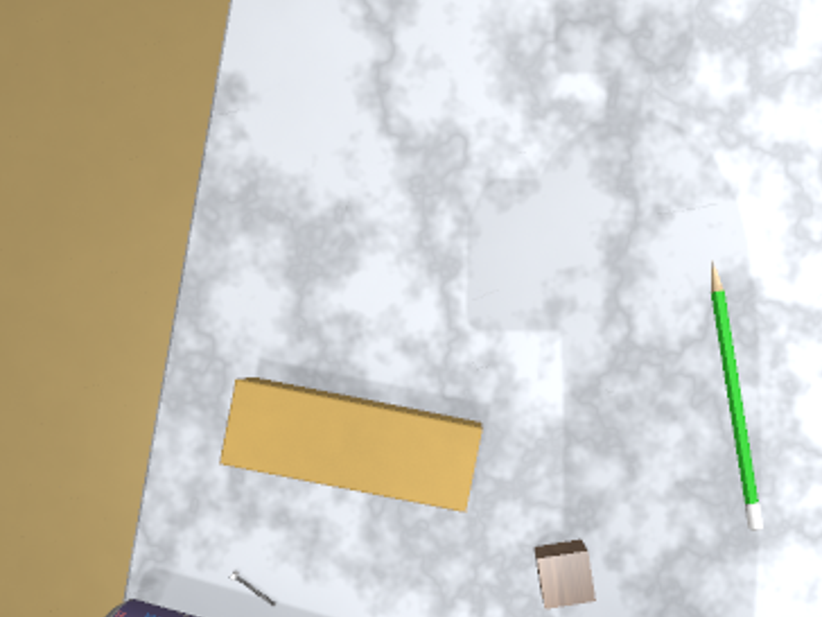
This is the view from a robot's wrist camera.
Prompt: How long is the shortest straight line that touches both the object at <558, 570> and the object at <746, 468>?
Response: 8.7 centimeters.

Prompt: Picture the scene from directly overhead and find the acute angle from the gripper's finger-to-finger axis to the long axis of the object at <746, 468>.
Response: 80°.

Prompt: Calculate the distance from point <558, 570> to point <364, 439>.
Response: 11.6 centimeters.

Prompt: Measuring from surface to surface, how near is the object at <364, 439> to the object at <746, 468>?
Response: 12.9 centimeters.

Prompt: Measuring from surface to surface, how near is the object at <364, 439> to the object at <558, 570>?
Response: 4.3 centimeters.

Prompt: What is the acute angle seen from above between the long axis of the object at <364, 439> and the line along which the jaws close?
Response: 11°.

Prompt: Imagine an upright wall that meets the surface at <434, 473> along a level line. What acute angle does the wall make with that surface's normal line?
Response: 0°.

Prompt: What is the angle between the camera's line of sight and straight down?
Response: 6°.

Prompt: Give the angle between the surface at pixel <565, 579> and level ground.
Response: 0°.

